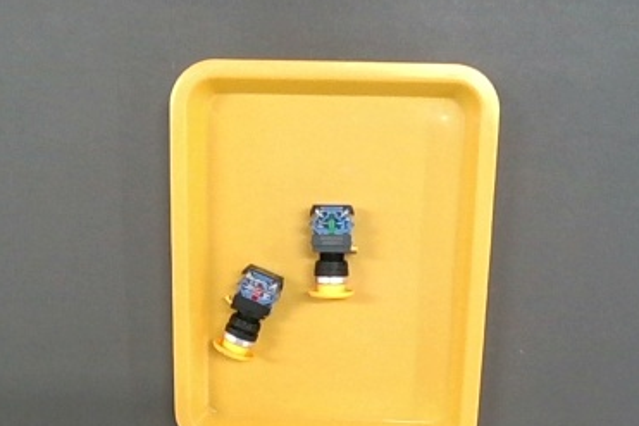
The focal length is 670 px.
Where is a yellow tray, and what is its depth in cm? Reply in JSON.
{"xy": [371, 375], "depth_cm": 60.1}
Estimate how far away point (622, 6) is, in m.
0.531
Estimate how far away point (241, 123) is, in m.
0.566
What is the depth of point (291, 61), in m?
0.556
